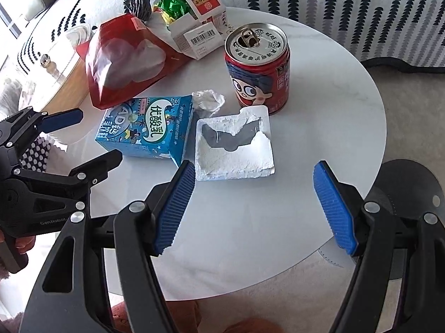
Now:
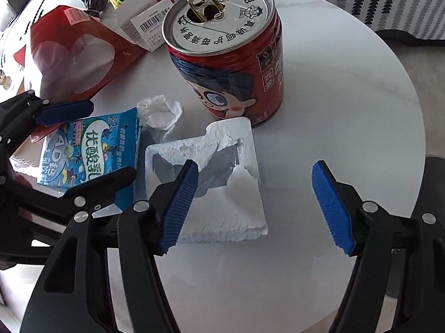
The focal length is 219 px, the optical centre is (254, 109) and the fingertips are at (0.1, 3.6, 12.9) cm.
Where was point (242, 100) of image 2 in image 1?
[264, 93]
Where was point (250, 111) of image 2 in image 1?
[268, 101]
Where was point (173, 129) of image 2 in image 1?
[218, 110]
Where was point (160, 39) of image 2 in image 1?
[205, 51]
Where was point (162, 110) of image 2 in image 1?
[210, 100]
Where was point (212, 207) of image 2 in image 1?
[240, 157]
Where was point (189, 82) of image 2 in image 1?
[235, 79]
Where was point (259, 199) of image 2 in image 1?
[270, 151]
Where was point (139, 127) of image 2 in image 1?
[192, 109]
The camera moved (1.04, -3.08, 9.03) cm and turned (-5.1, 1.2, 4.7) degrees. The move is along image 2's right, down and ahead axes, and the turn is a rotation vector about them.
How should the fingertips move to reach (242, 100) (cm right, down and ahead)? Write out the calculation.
Match in image 1: (264, 93)
Lens distortion: small
With the camera's turn undone = (264, 93) rotated by (5.1, -1.2, -4.7) degrees = (257, 73)
Shift in y = 73 - 100 = -27 px
Pixels from centre = 73 - 109 = -36 px
Depth = (focal length * move down - pixels from centre * move ahead) / shift = (219 * (-3.08) - (-36) * 9.03) / (-27) = (-674.52 - (-325.08)) / (-27) = -349.44 / (-27) = 12.9 cm
Right of the camera = (x - centre x) * depth / focal length = (242 - 254) * 12.9 / 219 = -0.7 cm
Down from the camera = (y - centre y) * depth / focal length = (100 - 109) * 12.9 / 219 = -0.5 cm
From the fingertips = (right, down, depth) - fingertips = (-0.7, -0.5, 12.9) - (0.1, 3.6, 12.9) = (-0.8, -4.1, 0.0) cm
Between the fingers? no
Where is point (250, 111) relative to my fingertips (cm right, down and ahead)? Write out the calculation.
Match in image 1: (268, 101)
Lens distortion: small
With the camera's turn undone = (268, 101) rotated by (5.1, -1.2, -4.7) degrees = (262, 80)
Shift in y = 80 - 111 = -31 px
Pixels from centre = 80 - 109 = -29 px
Depth = (focal length * move down - pixels from centre * move ahead) / shift = (219 * (-3.08) - (-29) * 9.03) / (-31) = (-674.52 - (-261.87)) / (-31) = -412.65 / (-31) = 13.3 cm
Right of the camera = (x - centre x) * depth / focal length = (250 - 254) * 13.3 / 219 = -0.2 cm
Down from the camera = (y - centre y) * depth / focal length = (111 - 109) * 13.3 / 219 = 0.1 cm
From the fingertips = (right, down, depth) - fingertips = (-0.2, 0.1, 13.3) - (0.1, 3.6, 12.9) = (-0.3, -3.5, 0.4) cm
Between the fingers? no
